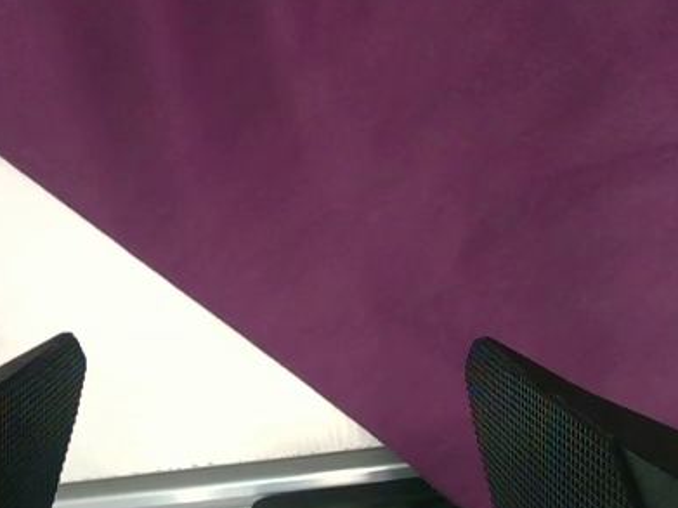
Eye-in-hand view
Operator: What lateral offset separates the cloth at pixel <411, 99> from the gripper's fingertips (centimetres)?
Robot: Something like 4.2 centimetres right.
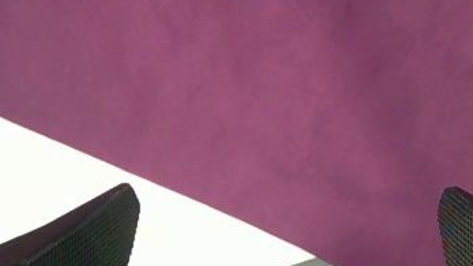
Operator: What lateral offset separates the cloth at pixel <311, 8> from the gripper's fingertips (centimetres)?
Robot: Something like 1.0 centimetres right.
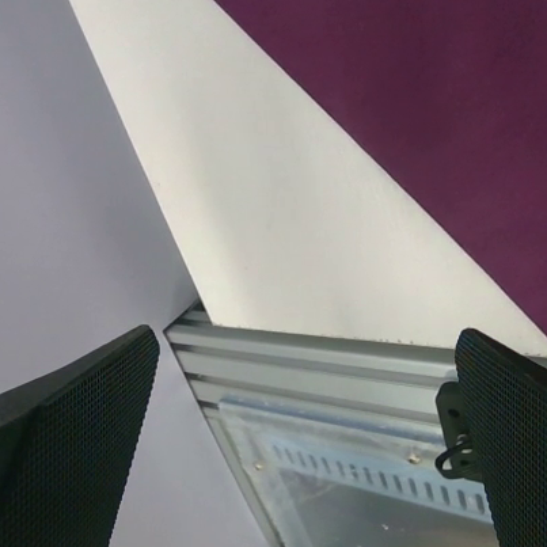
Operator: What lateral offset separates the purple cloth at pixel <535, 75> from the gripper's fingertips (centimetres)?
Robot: Something like 8.2 centimetres right.
